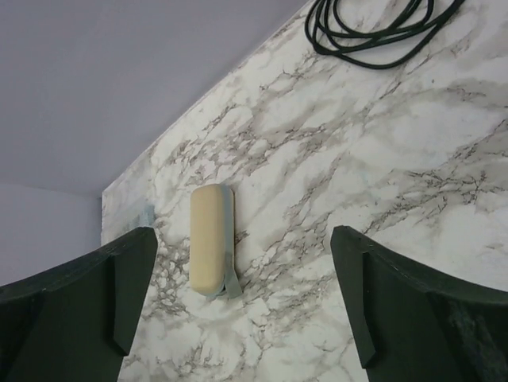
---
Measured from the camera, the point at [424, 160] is 36cm away.
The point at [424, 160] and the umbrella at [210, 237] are 32cm apart.
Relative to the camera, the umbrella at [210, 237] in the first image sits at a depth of 50cm.
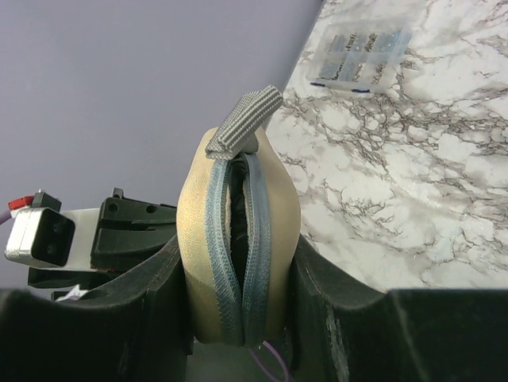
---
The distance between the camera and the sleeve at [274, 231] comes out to 10cm.
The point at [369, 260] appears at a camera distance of 56cm.
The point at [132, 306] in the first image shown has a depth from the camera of 12cm.
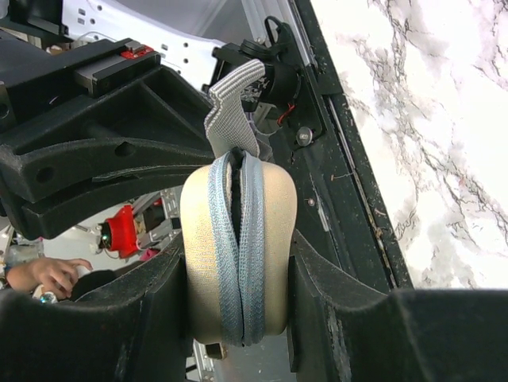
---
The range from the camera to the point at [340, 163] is 44cm.
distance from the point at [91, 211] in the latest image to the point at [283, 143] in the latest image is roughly 40cm
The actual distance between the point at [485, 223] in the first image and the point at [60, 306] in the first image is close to 36cm.
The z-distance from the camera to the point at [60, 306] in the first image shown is 8cm.
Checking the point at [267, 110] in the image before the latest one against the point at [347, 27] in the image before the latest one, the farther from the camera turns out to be the point at [347, 27] in the image before the latest one.
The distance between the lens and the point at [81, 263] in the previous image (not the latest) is 27cm.
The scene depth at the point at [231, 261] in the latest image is 10cm.
